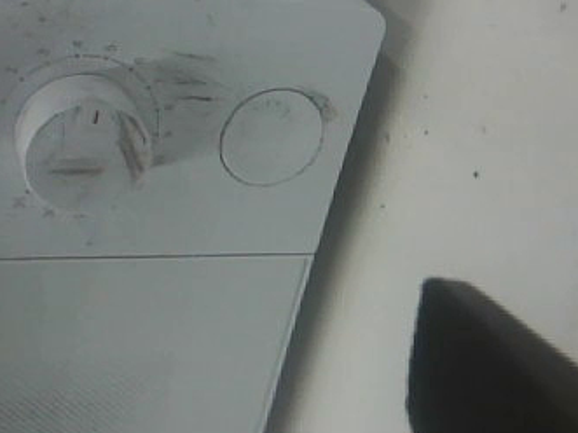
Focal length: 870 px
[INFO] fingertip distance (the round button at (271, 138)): 15.9 cm.
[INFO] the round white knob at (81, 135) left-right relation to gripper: Left.
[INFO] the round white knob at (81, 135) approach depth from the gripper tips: 12.0 cm.
